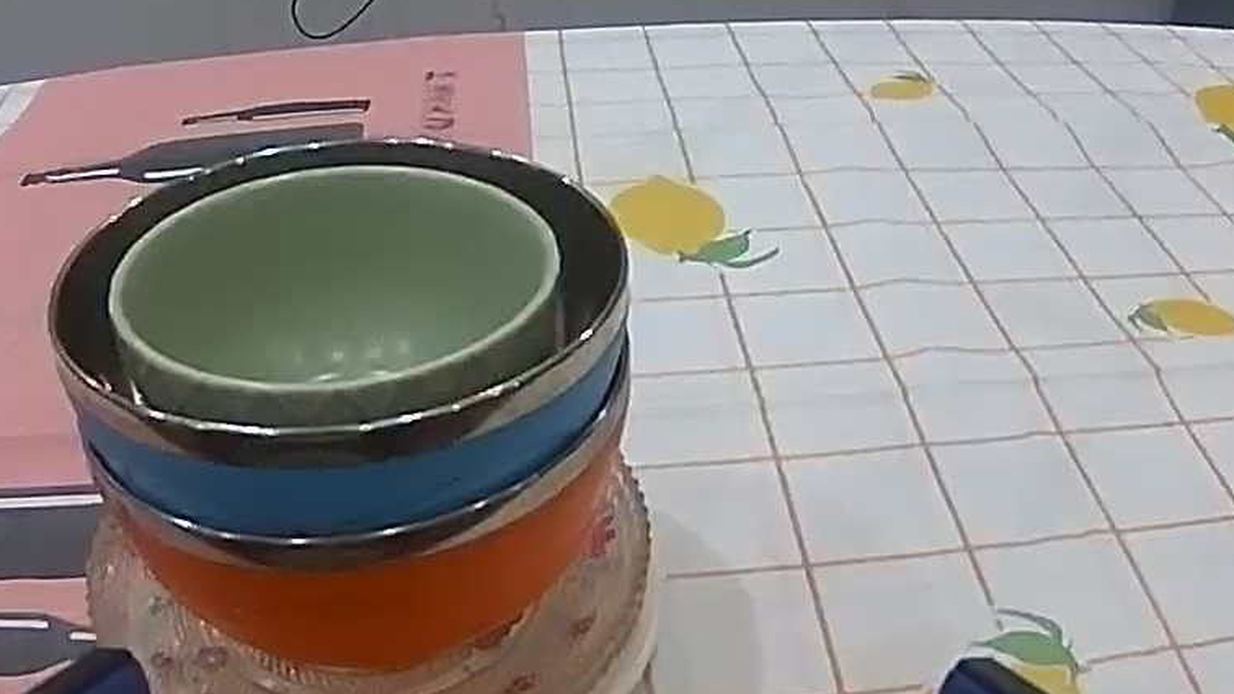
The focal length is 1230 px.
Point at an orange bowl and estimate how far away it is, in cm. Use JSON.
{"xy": [371, 618], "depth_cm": 24.7}
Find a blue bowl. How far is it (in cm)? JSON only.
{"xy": [389, 493], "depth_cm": 22.7}
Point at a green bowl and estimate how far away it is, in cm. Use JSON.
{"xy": [343, 294], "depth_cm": 28.3}
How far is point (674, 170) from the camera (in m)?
0.544
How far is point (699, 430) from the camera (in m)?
0.395
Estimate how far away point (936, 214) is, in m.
0.502
